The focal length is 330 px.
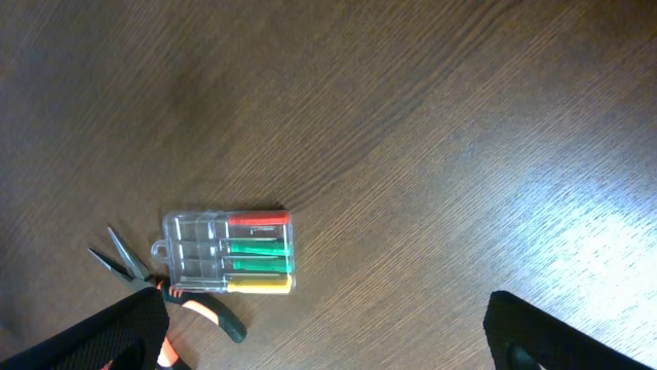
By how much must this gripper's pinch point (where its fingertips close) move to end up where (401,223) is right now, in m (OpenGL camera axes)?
(0.064, 0.001, -0.186)

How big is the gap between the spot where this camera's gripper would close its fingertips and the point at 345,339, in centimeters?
23.6

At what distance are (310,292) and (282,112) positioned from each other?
0.160 meters

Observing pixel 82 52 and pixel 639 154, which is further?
pixel 82 52

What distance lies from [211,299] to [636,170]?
369 millimetres

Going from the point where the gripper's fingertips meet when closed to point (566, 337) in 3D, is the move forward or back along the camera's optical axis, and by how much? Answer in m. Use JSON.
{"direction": "back", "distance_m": 0.029}

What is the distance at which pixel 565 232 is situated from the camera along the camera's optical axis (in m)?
0.266

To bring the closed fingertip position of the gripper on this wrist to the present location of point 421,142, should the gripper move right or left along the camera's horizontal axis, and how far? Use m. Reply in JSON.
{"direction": "right", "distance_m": 0.077}

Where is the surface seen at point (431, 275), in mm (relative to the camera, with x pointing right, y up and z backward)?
(91, -79, -285)

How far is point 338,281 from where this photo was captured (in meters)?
0.296

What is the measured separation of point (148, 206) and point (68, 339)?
26.8 centimetres

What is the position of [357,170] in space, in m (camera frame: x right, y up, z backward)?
(0.027, 0.011, -0.278)

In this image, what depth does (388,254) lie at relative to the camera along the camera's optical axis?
0.287 m

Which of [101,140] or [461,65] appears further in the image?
[101,140]

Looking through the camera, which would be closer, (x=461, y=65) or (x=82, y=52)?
(x=461, y=65)

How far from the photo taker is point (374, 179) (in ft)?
0.911

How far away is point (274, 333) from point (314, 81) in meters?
0.230

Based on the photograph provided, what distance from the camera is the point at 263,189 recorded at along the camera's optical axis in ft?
0.952

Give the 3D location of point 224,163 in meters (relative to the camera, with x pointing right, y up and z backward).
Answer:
(-0.088, 0.017, -0.291)

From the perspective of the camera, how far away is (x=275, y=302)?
0.306m

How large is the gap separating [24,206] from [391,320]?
1.205 ft

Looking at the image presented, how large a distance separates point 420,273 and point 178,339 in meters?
0.242

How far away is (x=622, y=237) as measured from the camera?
262 mm

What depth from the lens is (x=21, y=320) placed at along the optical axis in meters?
0.344

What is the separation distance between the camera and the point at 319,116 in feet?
0.900
